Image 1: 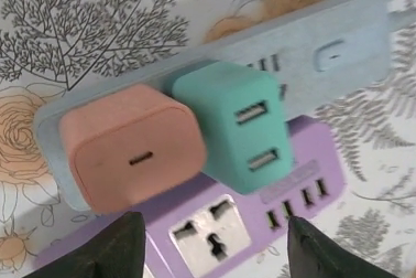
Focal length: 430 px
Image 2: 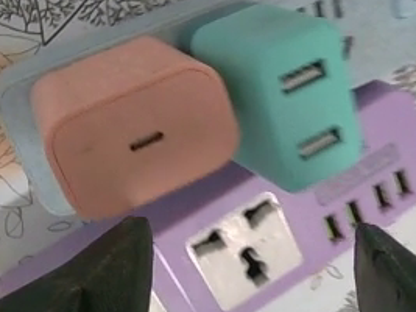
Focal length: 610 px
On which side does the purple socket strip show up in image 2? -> right
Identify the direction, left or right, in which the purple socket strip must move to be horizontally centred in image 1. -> left
